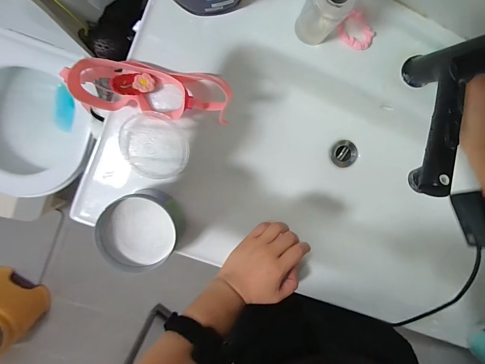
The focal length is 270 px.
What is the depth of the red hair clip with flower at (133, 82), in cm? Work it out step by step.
Edge pixels: (110, 84), (156, 84)
Actual size ≈ 6.3 cm
Size in pixels = 156 - 110 = 46 px
Depth = focal length * actual size / size in pixels = 270 * 6.3 / 46 = 37.0 cm
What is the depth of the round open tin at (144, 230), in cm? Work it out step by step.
Edge pixels: (94, 229), (184, 229)
Actual size ≈ 12.6 cm
Size in pixels = 184 - 94 = 90 px
Depth = focal length * actual size / size in pixels = 270 * 12.6 / 90 = 37.8 cm
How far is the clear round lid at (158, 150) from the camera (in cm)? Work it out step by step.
Edge pixels: (118, 145), (189, 145)
Actual size ≈ 10.1 cm
Size in pixels = 189 - 118 = 71 px
Depth = focal length * actual size / size in pixels = 270 * 10.1 / 71 = 38.4 cm
